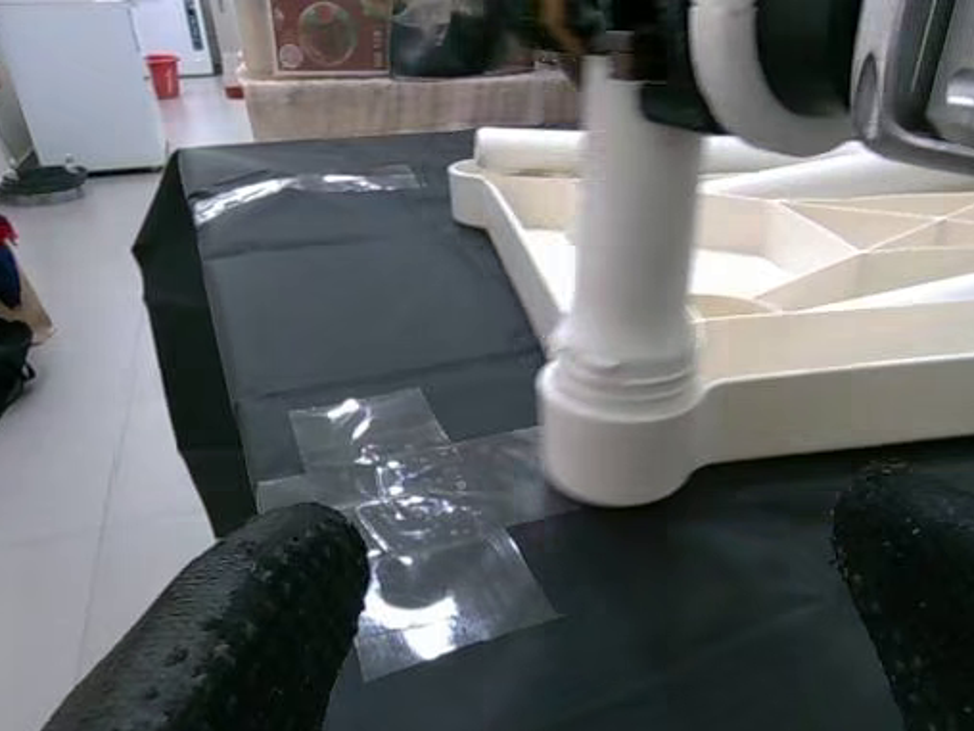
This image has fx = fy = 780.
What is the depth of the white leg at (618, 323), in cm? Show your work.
Actual size ≈ 12.8 cm
Endpoints: (617, 503), (620, 81)
Apparent size = √((620 − 617)² + (503 − 81)²) = 422 px
Distance from the camera = focal length × actual size ÷ apparent size = 780 × 12.8 ÷ 422 = 23.7 cm
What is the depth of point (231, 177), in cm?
64.4
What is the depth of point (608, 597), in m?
0.229
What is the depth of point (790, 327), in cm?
29.6
